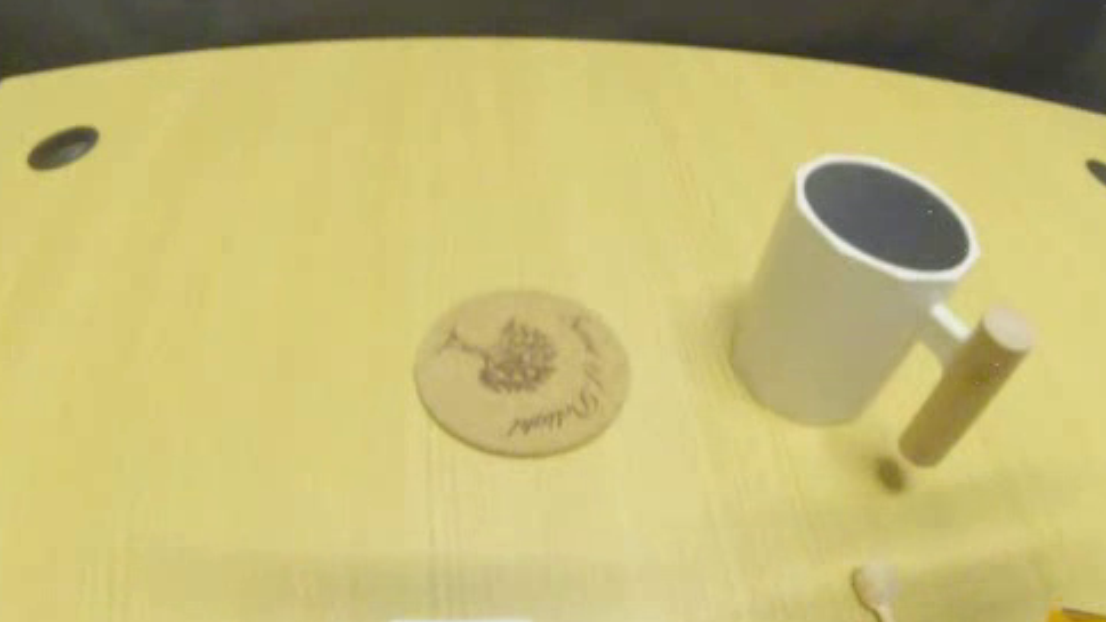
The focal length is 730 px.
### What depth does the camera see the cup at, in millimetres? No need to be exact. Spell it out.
Two hundred fifty-seven millimetres

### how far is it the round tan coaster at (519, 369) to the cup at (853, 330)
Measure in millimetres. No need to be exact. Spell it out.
One hundred thirty-six millimetres

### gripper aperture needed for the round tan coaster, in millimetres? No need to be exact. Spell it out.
Ninety-one millimetres

